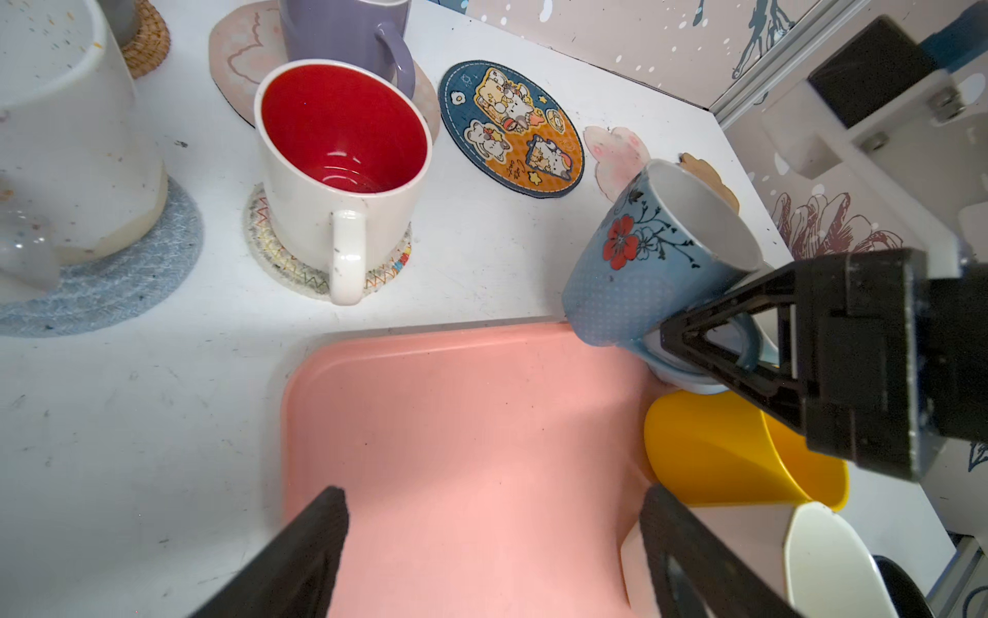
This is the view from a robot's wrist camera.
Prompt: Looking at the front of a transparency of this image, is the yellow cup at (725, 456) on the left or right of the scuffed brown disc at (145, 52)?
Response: Right.

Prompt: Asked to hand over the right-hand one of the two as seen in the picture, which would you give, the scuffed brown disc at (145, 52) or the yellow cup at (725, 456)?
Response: The yellow cup.

